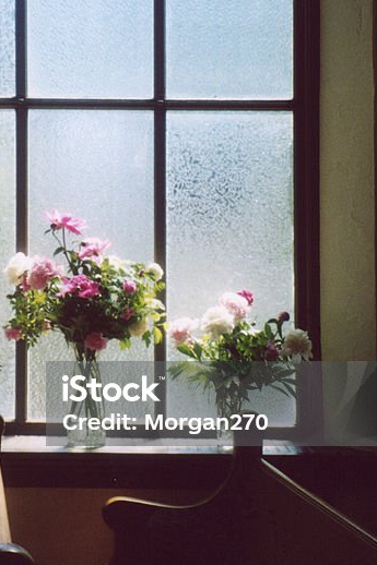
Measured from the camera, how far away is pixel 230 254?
3.21 m

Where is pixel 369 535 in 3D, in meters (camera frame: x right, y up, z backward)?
(0.38, -0.53, -1.80)

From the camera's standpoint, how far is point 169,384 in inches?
124

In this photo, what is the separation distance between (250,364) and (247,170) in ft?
2.60

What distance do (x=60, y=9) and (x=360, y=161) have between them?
4.25 feet

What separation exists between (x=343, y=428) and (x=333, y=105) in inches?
47.4

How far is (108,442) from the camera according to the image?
3039 millimetres

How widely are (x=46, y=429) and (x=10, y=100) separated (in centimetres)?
127

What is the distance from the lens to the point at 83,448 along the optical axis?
2.90 metres

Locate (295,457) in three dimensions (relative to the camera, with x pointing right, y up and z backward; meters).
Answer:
(0.36, -0.59, -2.88)

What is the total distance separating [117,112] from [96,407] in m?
1.13

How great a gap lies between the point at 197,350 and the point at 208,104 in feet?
3.18

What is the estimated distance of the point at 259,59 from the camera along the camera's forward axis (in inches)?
126

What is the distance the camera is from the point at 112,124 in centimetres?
315

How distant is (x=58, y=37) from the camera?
10.2ft

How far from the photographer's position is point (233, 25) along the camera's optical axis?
3.17m

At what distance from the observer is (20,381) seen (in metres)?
3.10

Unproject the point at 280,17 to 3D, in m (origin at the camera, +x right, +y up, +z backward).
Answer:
(0.36, 1.05, -3.19)
